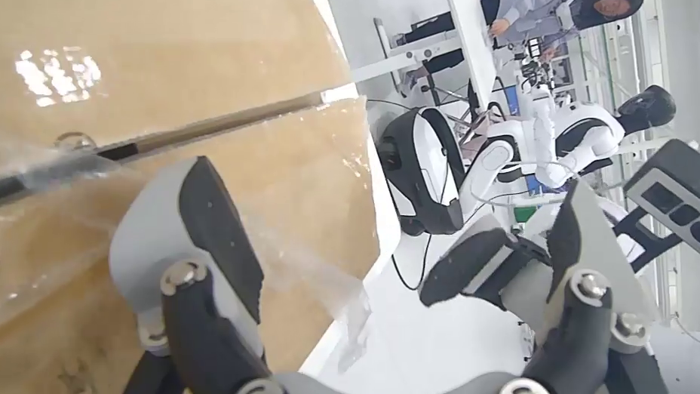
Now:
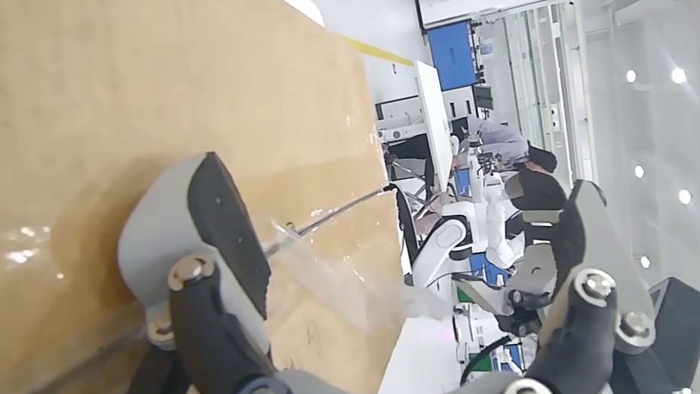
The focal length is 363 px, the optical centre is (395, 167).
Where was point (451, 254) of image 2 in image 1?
[499, 177]
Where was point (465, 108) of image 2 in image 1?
[511, 18]
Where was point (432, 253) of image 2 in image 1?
[479, 177]
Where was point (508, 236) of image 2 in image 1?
[559, 154]
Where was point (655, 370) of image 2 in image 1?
on the gripper
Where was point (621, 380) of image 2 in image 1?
on the gripper
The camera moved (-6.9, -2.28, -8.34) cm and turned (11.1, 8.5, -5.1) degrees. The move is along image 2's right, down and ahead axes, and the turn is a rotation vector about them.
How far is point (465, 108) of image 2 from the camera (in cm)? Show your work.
Match in image 1: (511, 18)
Lens distortion: small
Corrected for the turn = (511, 18) rotated by (-11.1, -8.5, 5.1) degrees = (458, 106)
Parallax in x = 458 - 465 = -7 px, too small to triangulate
Estimated depth ≈ 306.3 cm
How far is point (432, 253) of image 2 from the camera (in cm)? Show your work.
Match in image 1: (479, 177)
Lens distortion: small
Corrected for the turn = (479, 177) rotated by (-11.1, -8.5, 5.1) degrees = (421, 253)
Parallax in x = 421 - 432 = -11 px
Pixels from centre = 421 - 395 = 26 px
Depth = (focal length * move right - pixels from centre * move ahead) / parallax = (363 * (-6.9) - 26 * (-8.34)) / (-11) = (-2504.7 - (-216.84)) / (-11) = -2287.86 / (-11) = 208.0 cm
